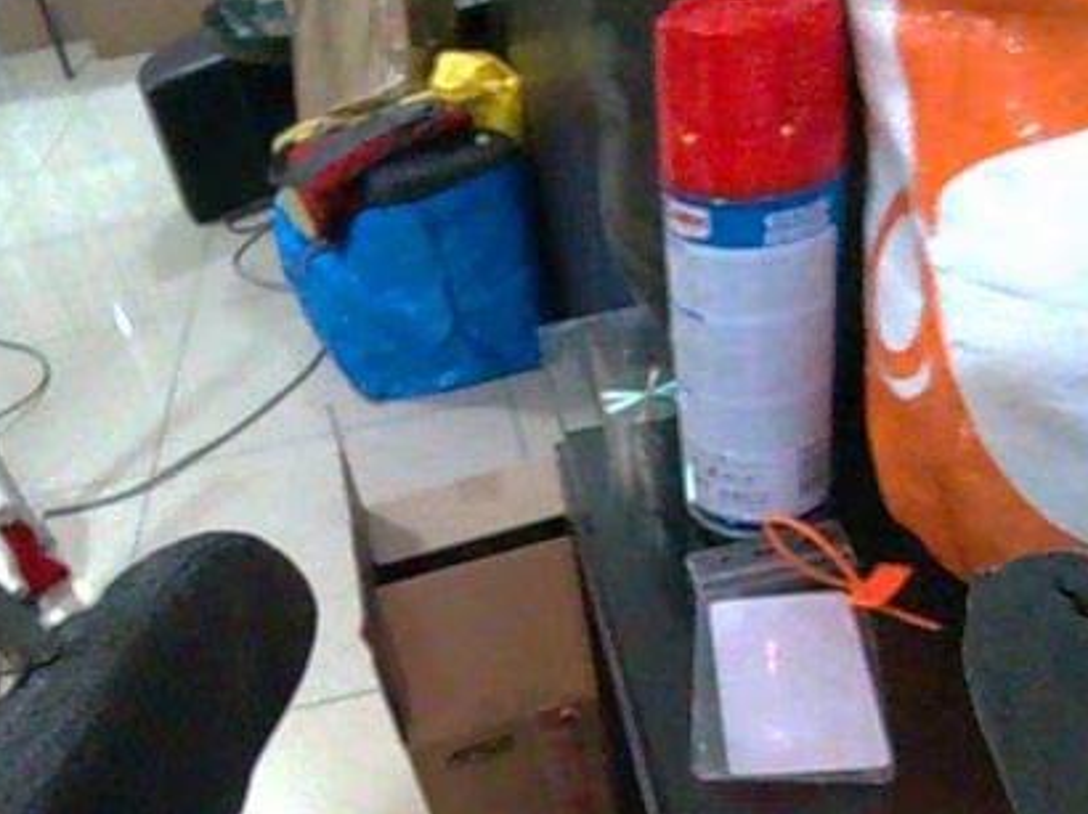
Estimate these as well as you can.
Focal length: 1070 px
Measure the straight-line distance from the tall brown cardboard box at (471, 579) to the white card at (800, 706).
(A) 22 inches
(B) 8 inches
(C) 37 inches
(D) 13 inches
Answer:
A
How wide is the white card, so I know how far to open the claw?
(A) 3 inches
(B) 2 inches
Answer:
B
between the tall brown cardboard box at (471, 579) and the white card which is further from camera
(A) the white card
(B) the tall brown cardboard box
Answer:
B
How far back from the lens is the spray can?
(A) 4 inches
(B) 7 inches
(C) 2 inches
(D) 13 inches
Answer:
D
